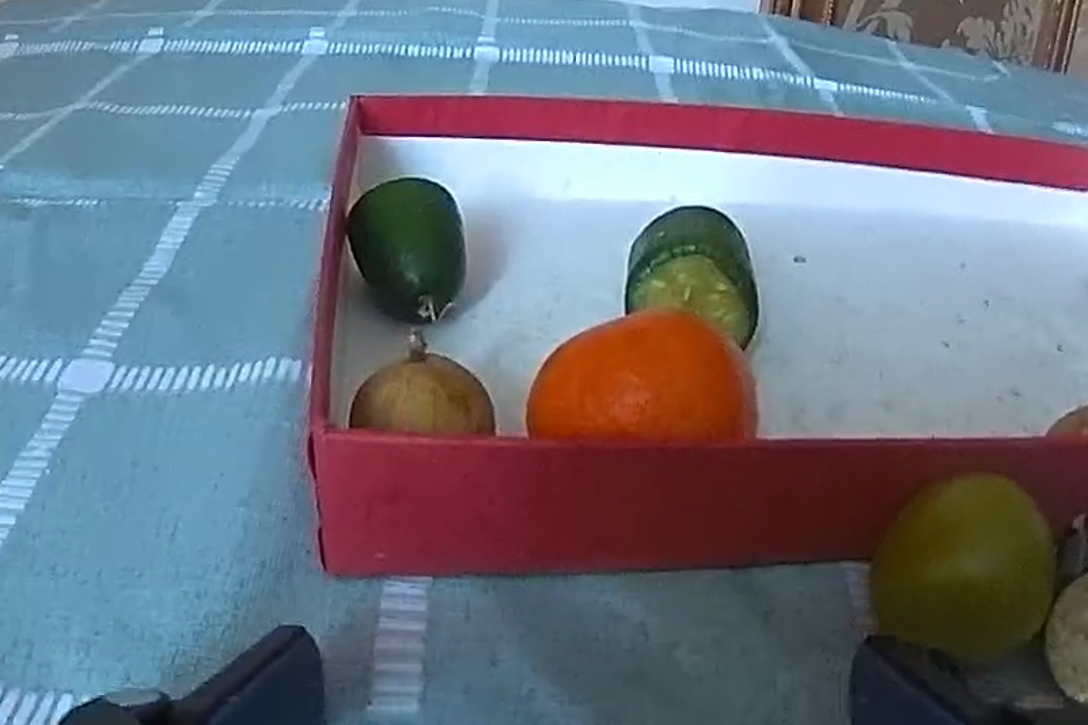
Turned upside down by a half turn, would the image show the round yellow-green fruit at pixel x=960, y=564 in its left half?
yes
Supposing the image were spun a quarter turn four times, would the dark green oval fruit at pixel x=406, y=245 lie to the left or right of the cut green cylinder at pixel x=693, y=258?
left
To drag the dark green oval fruit at pixel x=406, y=245 away from the cut green cylinder at pixel x=693, y=258, should I pull it leftward in the picture?
yes
Rotate this image 180 degrees: would the cut green cylinder at pixel x=693, y=258 then appear lower than the round yellow-green fruit at pixel x=960, y=564?
yes
Is the small brown round fruit at pixel x=421, y=399's pixel column index in the image lower than the round yellow-green fruit at pixel x=960, y=564's?
yes
